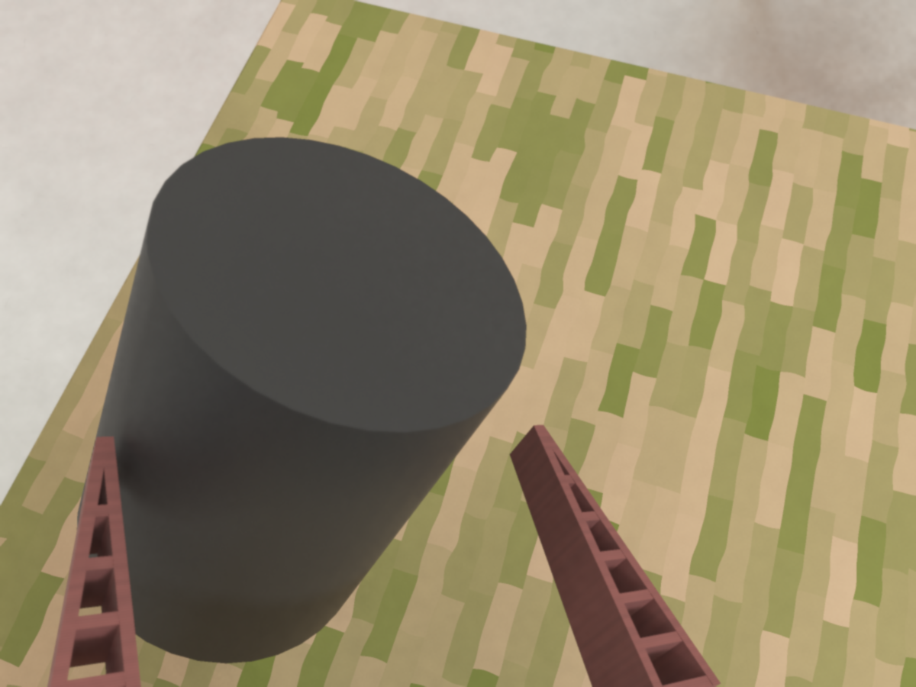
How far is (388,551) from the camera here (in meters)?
0.304

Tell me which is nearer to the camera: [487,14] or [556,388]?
[556,388]

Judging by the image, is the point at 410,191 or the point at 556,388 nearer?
the point at 410,191

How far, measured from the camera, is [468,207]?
36.6 cm

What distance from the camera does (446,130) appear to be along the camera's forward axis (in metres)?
0.384

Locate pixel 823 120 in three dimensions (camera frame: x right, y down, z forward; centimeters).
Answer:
(16.1, -9.8, 38.4)

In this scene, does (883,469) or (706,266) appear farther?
(706,266)

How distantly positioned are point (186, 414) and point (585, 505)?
0.107 meters

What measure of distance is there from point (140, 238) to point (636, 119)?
36.09 inches

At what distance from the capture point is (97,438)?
0.175 m

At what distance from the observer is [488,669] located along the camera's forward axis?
287 millimetres

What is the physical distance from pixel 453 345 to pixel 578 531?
70mm

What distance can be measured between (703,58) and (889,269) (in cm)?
102.0

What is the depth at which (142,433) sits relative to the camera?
16.8cm

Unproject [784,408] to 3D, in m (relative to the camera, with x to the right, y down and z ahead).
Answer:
(0.122, 0.024, 0.325)

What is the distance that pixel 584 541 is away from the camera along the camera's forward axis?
0.211 meters

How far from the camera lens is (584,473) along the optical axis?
31.5cm
